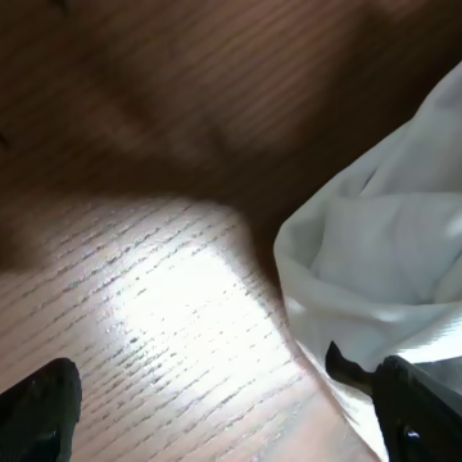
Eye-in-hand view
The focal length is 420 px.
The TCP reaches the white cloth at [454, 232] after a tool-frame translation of 2 inches right, 1 inch up and 1 inch forward.
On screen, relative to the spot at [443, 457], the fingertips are higher.
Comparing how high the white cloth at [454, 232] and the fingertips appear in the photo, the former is higher.
